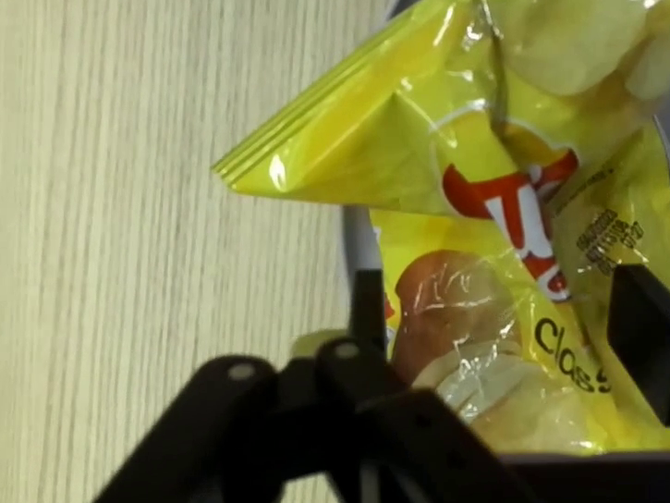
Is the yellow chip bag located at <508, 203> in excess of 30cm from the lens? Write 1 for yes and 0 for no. 0
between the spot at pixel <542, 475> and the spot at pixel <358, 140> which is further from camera spot at pixel <358, 140>
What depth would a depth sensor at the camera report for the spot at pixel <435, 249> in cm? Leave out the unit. 18.4
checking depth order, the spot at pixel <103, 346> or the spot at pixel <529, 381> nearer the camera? spot at pixel <529, 381>
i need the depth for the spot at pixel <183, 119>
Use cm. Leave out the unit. 25.3
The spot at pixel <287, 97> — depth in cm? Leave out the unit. 24.0
